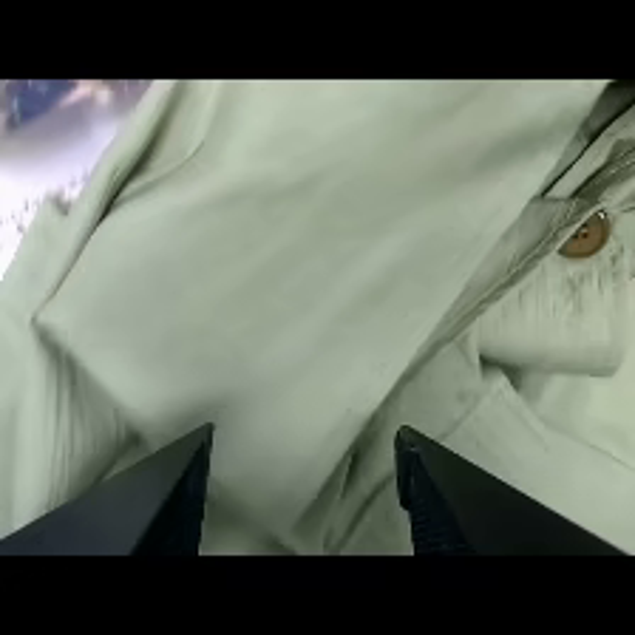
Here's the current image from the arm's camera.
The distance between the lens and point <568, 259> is 23.5 centimetres.
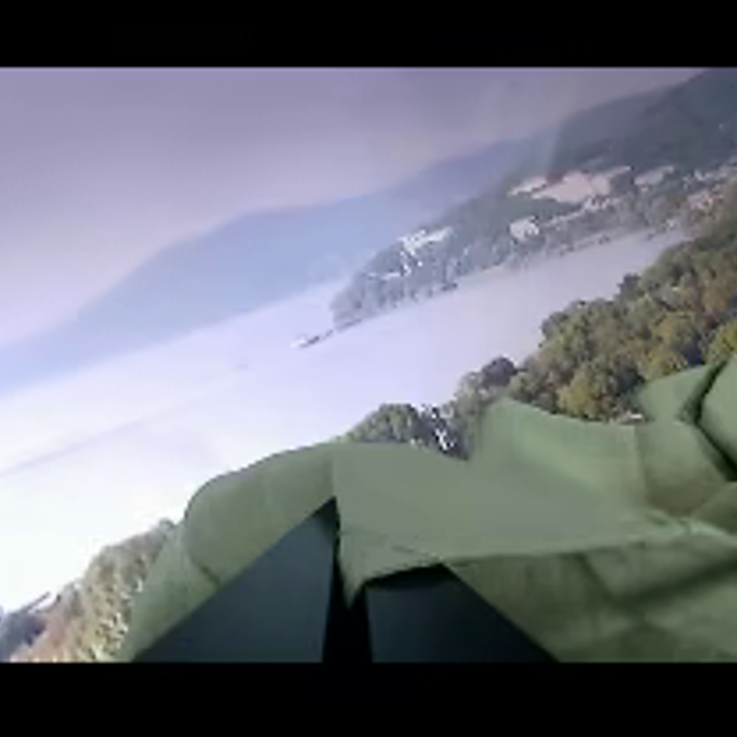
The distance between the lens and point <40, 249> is 29.1 centimetres.
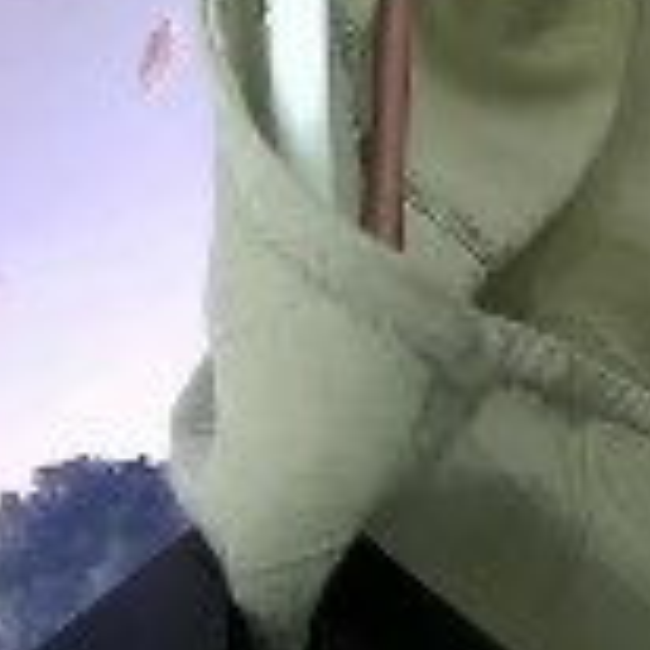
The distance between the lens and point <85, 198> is 39.2 centimetres.
